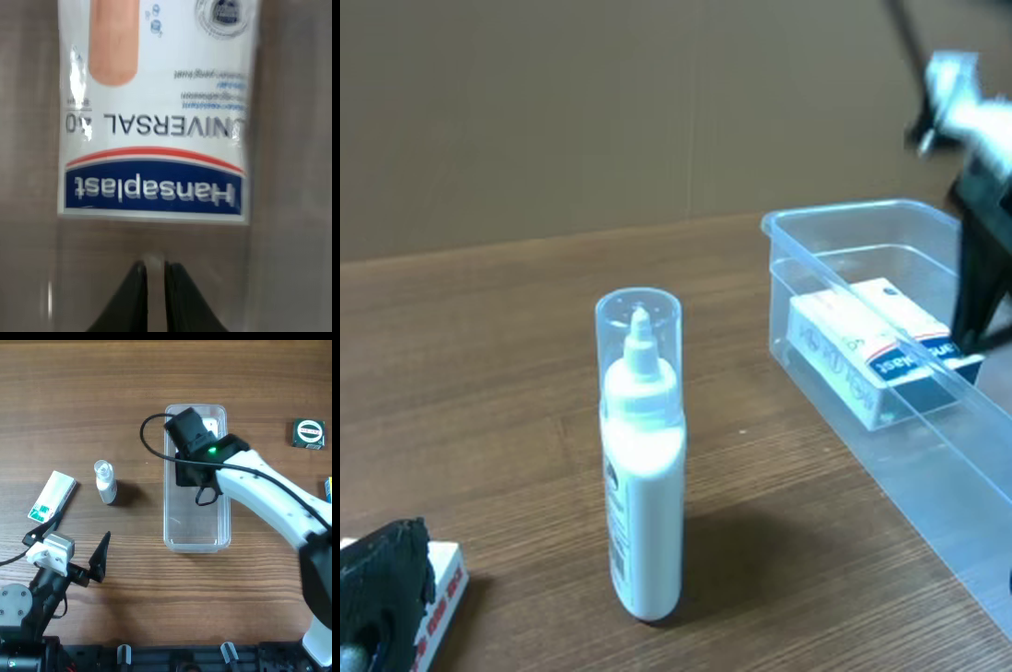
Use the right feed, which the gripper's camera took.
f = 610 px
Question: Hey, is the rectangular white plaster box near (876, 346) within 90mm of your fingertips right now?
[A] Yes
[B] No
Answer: [B] No

